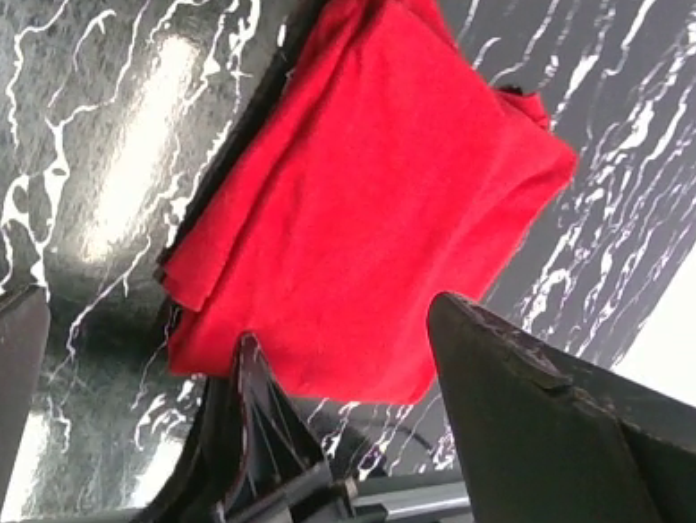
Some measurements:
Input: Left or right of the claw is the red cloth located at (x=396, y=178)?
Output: Looks like right.
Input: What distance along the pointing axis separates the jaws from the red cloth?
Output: That'd be 0.178 metres.
